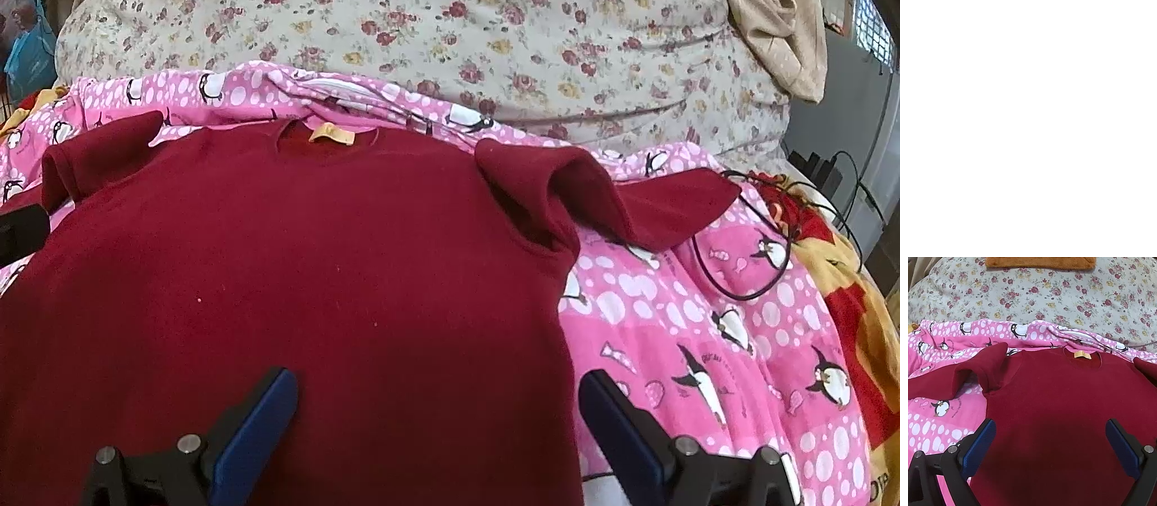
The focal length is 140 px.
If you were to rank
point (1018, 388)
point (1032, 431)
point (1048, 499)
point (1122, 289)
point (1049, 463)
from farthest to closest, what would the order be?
point (1122, 289) → point (1018, 388) → point (1032, 431) → point (1049, 463) → point (1048, 499)

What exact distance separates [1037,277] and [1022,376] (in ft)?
1.19

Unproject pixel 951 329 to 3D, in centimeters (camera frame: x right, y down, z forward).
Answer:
(-29.5, -17.9, 41.6)

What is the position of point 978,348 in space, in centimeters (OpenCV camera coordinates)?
(-16.8, -9.8, 40.2)

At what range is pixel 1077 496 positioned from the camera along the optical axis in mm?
107

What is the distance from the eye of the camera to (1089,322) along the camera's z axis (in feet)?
1.26

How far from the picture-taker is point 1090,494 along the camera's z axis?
0.11 meters

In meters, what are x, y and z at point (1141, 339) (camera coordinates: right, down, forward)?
(0.364, -0.145, 0.357)

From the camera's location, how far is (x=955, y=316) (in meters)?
0.43

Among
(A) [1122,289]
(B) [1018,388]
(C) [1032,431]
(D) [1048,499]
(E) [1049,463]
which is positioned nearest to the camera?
(D) [1048,499]

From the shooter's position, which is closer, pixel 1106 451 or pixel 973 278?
pixel 1106 451

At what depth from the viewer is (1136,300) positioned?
359 millimetres

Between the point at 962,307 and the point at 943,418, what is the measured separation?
0.43m

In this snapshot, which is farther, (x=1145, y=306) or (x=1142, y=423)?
(x=1145, y=306)

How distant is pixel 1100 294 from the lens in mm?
381

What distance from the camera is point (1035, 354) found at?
0.35 meters

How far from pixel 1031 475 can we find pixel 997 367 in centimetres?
18.6

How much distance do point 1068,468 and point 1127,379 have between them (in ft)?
0.79

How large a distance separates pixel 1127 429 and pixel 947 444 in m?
0.26

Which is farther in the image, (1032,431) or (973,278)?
(973,278)

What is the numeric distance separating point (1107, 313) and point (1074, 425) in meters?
0.40

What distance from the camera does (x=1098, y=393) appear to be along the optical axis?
233 millimetres

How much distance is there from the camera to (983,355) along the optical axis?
233mm
